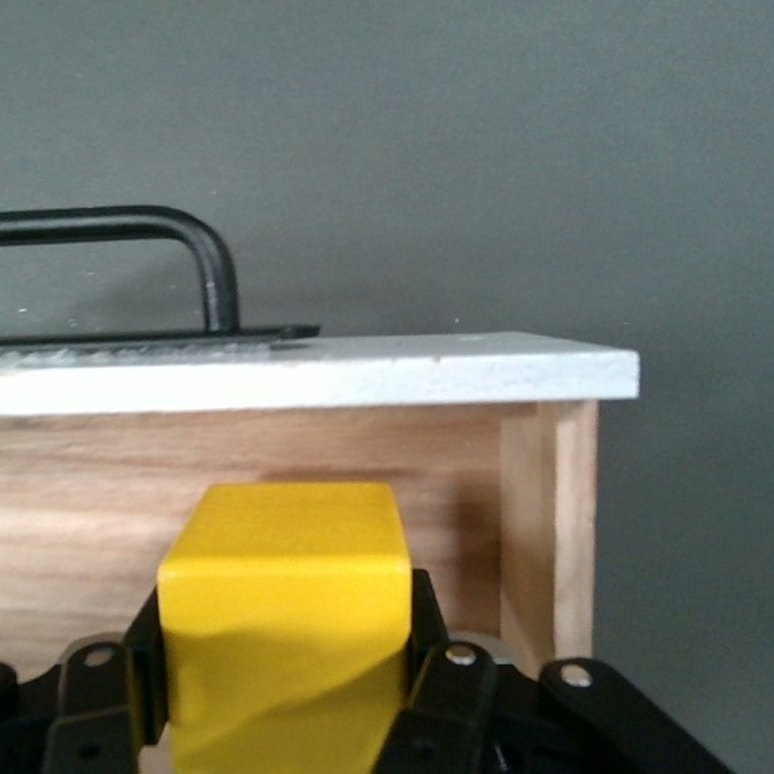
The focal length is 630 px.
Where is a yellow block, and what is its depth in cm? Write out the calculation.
Position in the image: (284, 581)
Edge pixels: (163, 628), (408, 628)
Size in pixels = 408 - 163 = 245 px
Physical size ≈ 4.6 cm
Depth = focal length × physical size / size in pixels = 630 × 4.6 / 245 = 11.8 cm
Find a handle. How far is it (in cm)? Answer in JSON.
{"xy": [84, 224], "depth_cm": 14.4}
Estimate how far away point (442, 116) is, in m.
0.284
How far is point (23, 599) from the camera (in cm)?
18.8
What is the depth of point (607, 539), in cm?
31.6
